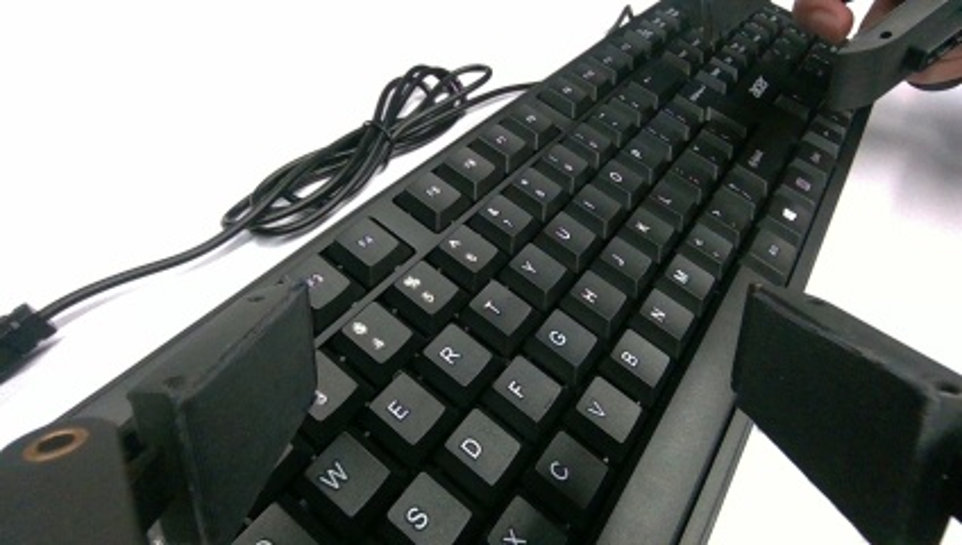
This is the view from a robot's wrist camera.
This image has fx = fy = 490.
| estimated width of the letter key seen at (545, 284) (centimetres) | 1.7 |
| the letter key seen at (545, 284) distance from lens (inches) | 5.6 |
